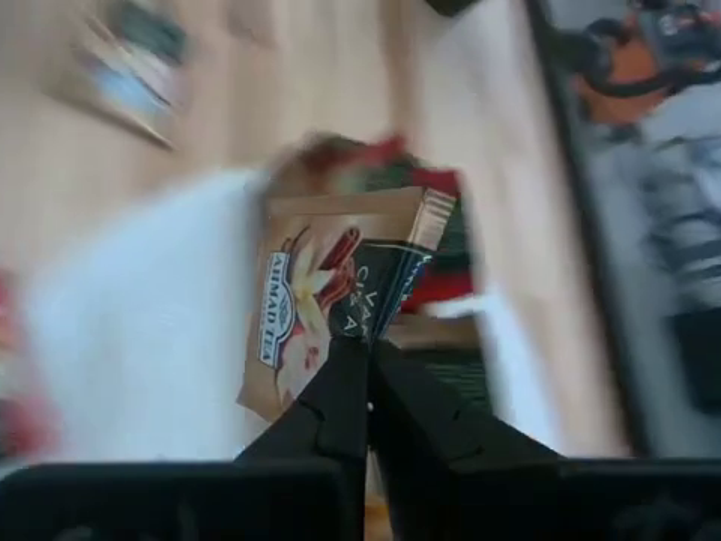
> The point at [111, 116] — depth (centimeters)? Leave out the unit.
23.2
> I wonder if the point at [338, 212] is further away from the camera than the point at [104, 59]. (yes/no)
No
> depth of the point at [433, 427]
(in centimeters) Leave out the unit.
6.7
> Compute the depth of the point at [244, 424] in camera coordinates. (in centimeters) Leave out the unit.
22.6
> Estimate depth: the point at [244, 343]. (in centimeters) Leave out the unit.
23.8
